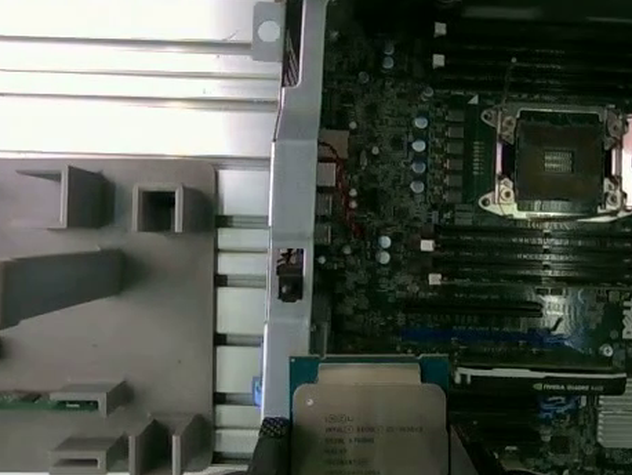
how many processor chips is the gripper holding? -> the gripper is holding one processor chip.
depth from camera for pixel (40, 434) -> 14.8 in
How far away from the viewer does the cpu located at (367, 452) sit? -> 5.7 in
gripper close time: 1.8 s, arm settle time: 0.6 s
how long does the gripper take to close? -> 1.8 s
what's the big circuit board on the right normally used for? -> it connects a computer's main parts, like the processor, memory and expansion cards, so they can work together.
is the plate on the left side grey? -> yes, the plate on the left is grey.
